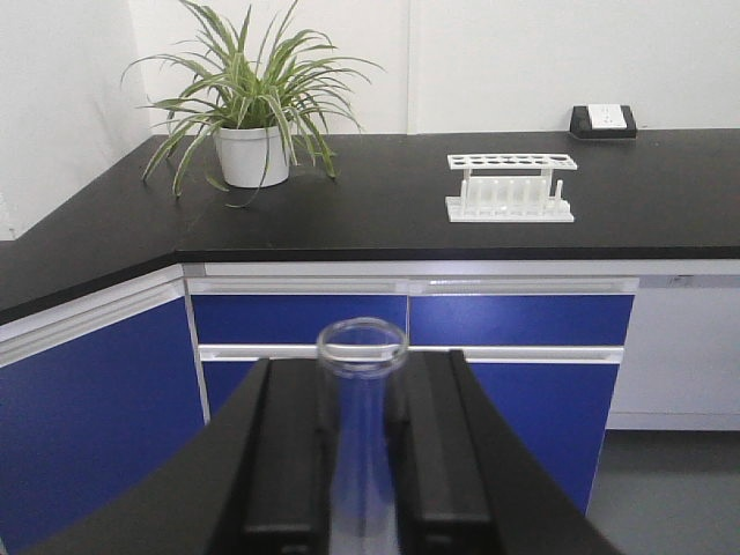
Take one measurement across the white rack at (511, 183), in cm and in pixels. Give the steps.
True size ≈ 12.0 cm
Endpoints: (511, 154), (511, 221)
Apparent size = 221 − 154 = 67 px
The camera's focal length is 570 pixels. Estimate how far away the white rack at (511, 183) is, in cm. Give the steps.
Depth = focal length × true size / apparent size = 570 × 12.0 / 67 = 102.1 cm
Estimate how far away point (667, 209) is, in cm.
103.9
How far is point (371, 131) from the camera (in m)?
1.57
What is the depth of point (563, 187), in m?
1.16
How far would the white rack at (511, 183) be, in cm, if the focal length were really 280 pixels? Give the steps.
Depth = focal length × true size / apparent size = 280 × 12.0 / 67 = 50.1 cm
